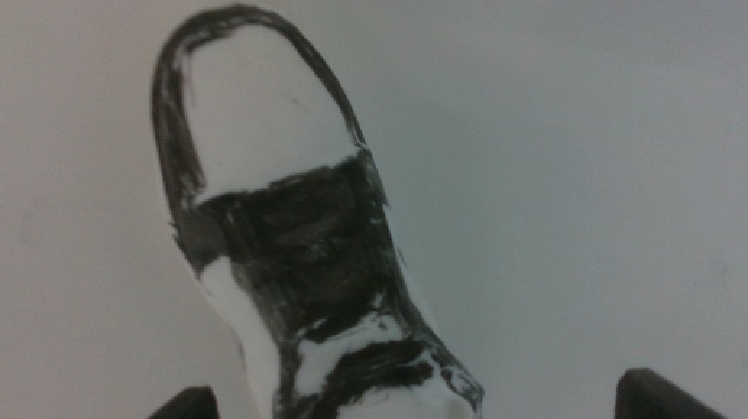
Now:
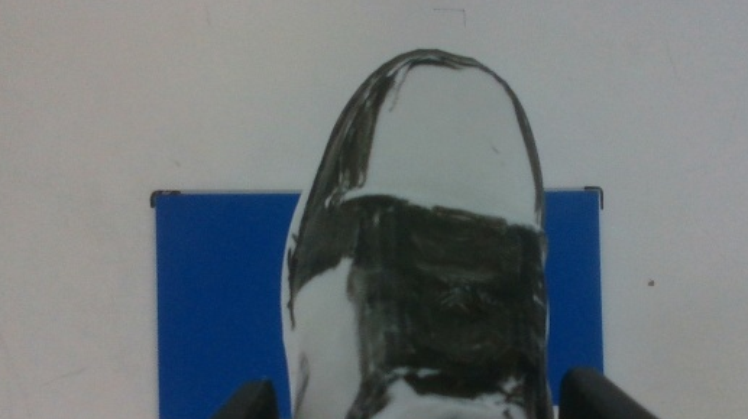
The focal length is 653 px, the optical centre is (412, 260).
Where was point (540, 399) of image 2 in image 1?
moved
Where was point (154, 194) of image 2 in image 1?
out of view
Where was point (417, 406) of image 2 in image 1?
moved
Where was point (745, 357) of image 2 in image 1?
out of view
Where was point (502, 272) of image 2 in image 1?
moved
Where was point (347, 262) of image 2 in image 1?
moved
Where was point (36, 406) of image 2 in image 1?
out of view
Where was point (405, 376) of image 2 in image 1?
moved
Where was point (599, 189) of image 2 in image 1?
out of view
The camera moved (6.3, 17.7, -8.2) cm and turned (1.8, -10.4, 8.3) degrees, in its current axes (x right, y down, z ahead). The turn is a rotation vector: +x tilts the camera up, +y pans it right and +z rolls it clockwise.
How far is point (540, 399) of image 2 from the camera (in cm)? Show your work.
In image 1: it moved, so can't triangulate
Estimated depth ≈ 20.7 cm
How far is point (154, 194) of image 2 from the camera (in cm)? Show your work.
In image 1: out of view, so can't triangulate
Estimated depth ≈ 26.8 cm
